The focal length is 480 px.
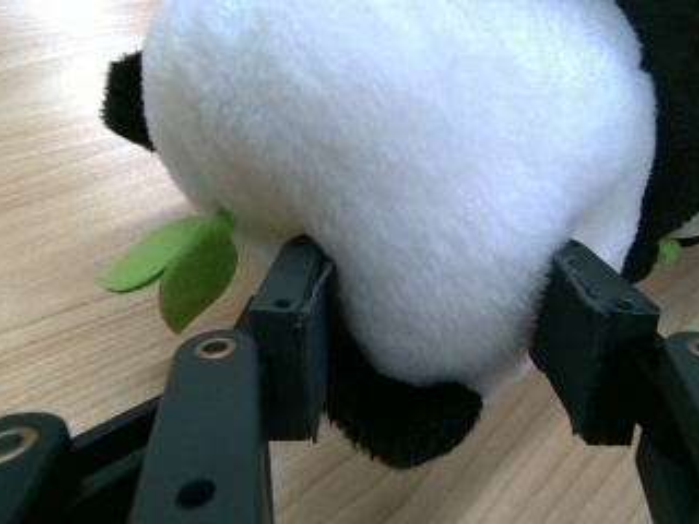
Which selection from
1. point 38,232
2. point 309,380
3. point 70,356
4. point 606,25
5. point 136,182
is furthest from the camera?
point 136,182

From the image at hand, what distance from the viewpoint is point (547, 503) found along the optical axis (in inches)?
5.28

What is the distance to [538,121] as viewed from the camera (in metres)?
0.091

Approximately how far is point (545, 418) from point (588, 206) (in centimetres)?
8.3

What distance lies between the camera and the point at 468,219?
0.091 meters

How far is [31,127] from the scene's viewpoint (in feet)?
0.658

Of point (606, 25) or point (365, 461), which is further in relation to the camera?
point (365, 461)

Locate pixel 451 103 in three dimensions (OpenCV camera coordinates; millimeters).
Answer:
(19, -30, 89)

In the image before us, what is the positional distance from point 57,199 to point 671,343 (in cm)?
19.4

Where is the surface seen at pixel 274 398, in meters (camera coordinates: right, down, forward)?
(-0.012, 0.022, 0.076)

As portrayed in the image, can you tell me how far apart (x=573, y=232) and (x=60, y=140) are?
19.7cm

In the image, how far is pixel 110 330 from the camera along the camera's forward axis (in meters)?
0.151

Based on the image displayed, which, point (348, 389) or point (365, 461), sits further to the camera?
point (365, 461)

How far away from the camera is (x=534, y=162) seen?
9.1 cm

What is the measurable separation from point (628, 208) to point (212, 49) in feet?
0.328

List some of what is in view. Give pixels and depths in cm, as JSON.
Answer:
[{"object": "green felt leaf", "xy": [175, 263], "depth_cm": 10.2}]

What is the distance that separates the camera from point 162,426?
0.057m

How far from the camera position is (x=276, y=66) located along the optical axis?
9.2 cm
